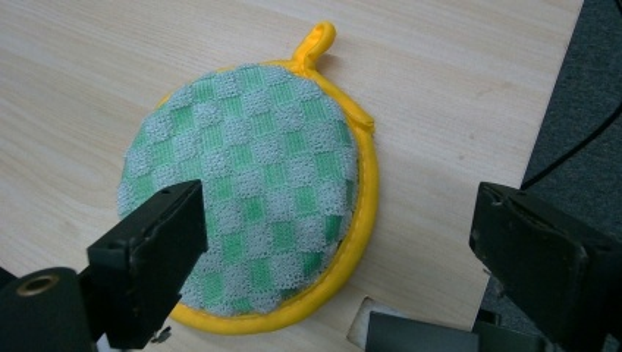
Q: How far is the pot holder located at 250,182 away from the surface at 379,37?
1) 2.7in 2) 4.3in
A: 2) 4.3in
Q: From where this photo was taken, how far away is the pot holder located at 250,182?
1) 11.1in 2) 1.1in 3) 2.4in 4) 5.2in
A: 4) 5.2in
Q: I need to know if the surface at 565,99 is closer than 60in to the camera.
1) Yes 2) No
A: 1) Yes
